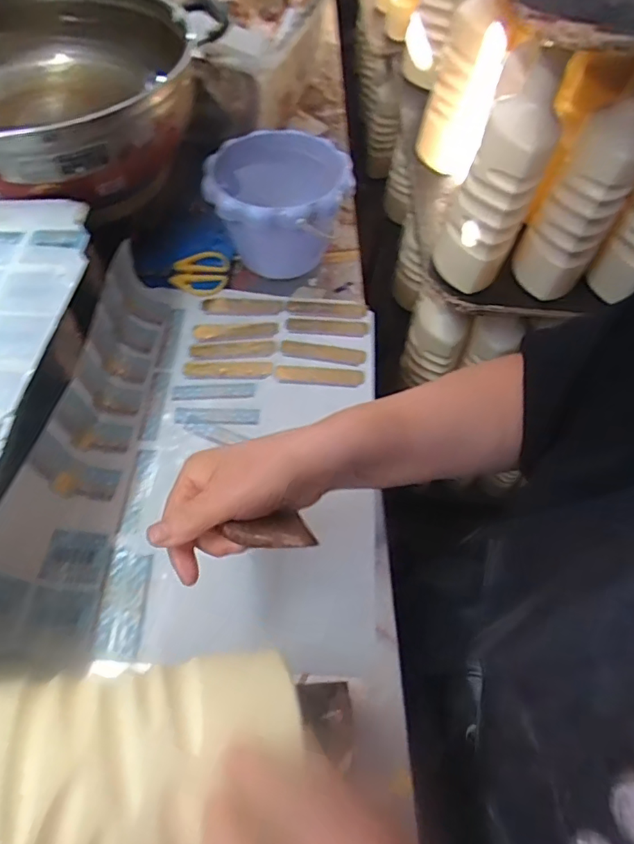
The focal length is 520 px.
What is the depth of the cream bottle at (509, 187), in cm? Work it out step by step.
Edges: (560, 50), (454, 288)
Actual size ≈ 26.5 cm
Size in pixels = √((560 - 454)² + (288 - 50)²) = 261 px
Depth = focal length × actual size / size in pixels = 520 × 26.5 / 261 = 52.8 cm
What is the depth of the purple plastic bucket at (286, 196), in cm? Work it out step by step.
Edges: (201, 187), (354, 187)
Actual size ≈ 17.7 cm
Size in pixels = 354 - 201 = 153 px
Depth = focal length × actual size / size in pixels = 520 × 17.7 / 153 = 60.2 cm
